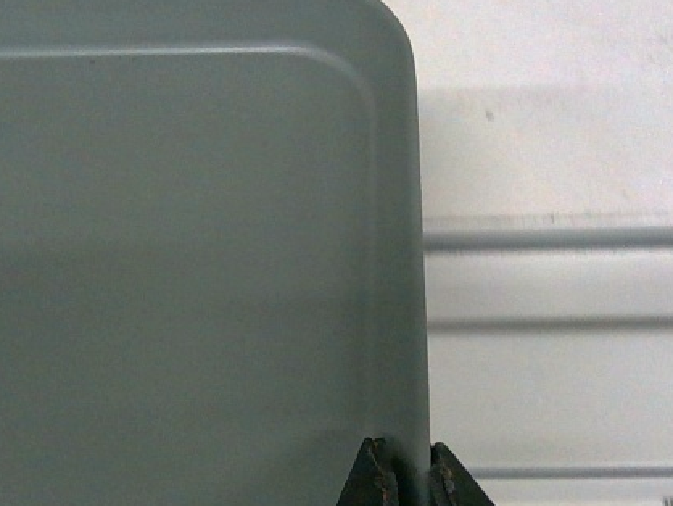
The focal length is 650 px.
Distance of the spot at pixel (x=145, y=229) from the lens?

about 0.136 meters

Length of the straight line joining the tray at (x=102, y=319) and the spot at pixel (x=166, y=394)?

about 0.021 meters

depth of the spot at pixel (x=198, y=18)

about 0.157 meters

